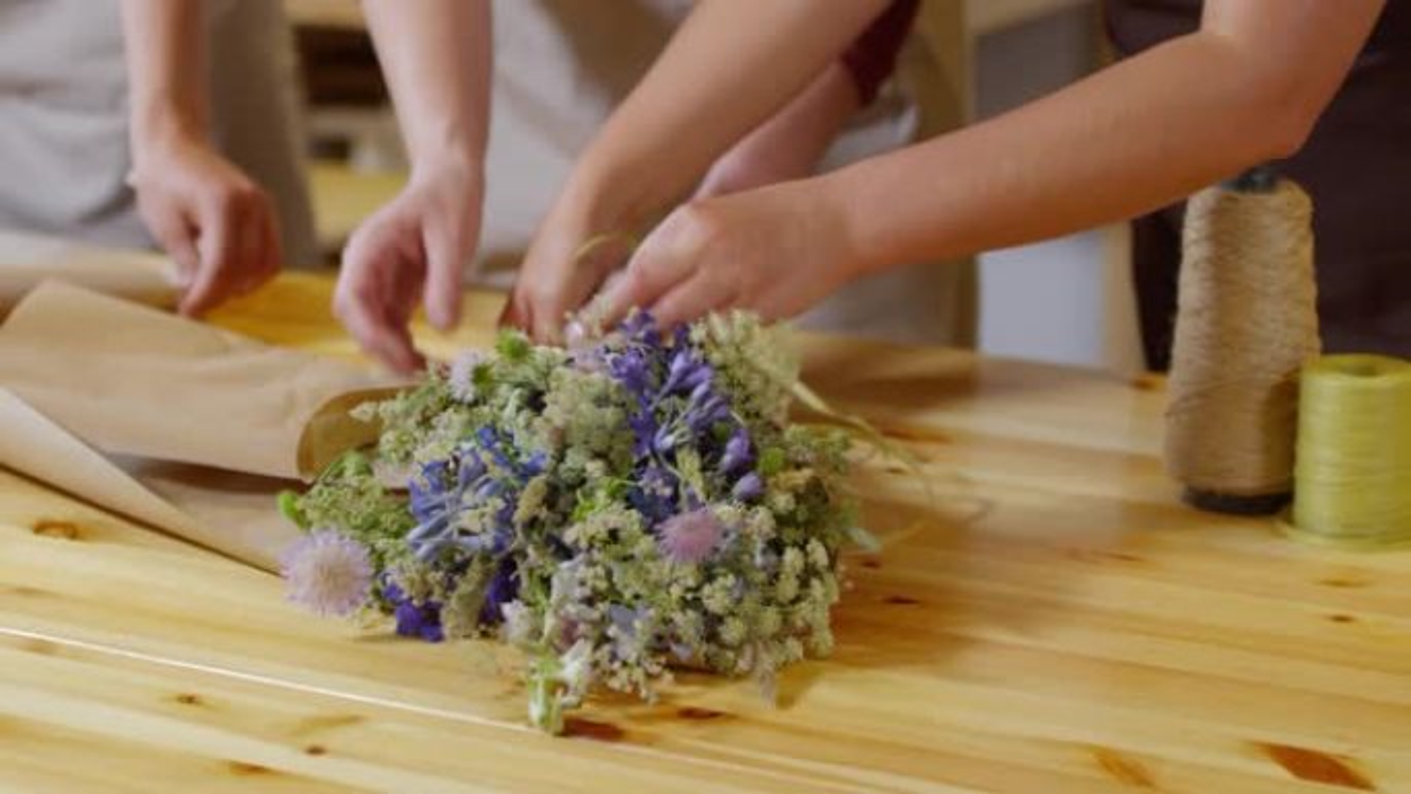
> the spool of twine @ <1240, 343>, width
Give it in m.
0.07
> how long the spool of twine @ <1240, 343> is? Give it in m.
0.18
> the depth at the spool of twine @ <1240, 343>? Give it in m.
1.82
